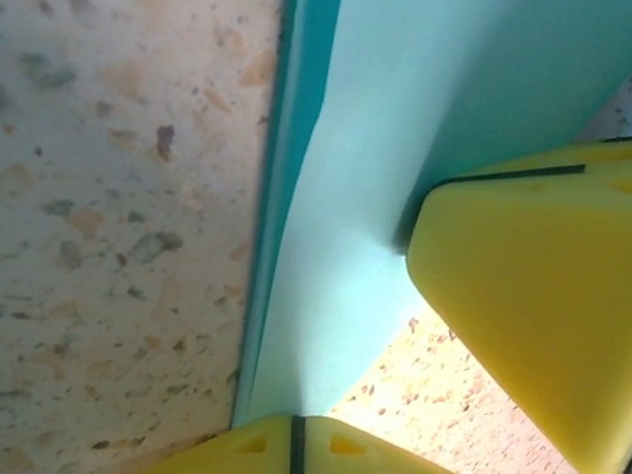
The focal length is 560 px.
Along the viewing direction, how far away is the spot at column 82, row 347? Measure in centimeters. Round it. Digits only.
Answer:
6
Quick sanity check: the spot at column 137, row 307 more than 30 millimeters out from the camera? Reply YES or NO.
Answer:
YES.
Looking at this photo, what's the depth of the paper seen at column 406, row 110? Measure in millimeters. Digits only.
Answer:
74
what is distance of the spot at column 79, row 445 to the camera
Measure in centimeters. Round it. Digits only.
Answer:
7
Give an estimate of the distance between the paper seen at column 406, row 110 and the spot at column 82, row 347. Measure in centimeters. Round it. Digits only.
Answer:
5
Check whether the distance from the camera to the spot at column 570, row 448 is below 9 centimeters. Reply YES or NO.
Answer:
YES.
